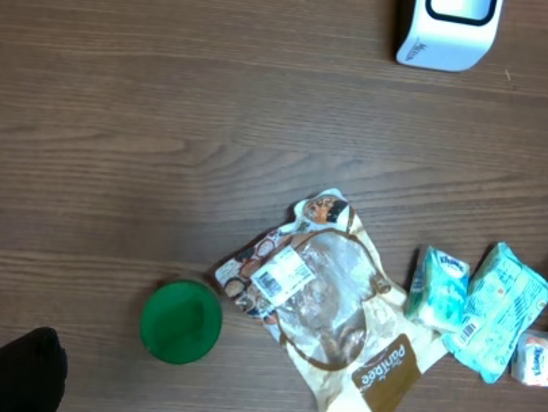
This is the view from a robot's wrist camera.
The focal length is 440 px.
Query: At what distance from the camera does the green lid at pixel <180, 320> appear? Use cm.
Result: 35.6 cm.
Query: How wide should I open the fingers to get around the green lid at pixel <180, 320>? Use cm.
Result: 6.5 cm.
Query: Could you tell me the width of the teal packet at pixel <439, 287>? Use cm.
Result: 5.2 cm.
Query: What size is the teal packet at pixel <439, 287> along its longest edge? Use cm.
Result: 7.4 cm.
Query: How far from the camera would you say the teal packet at pixel <439, 287> is? Use cm.
Result: 43.1 cm.
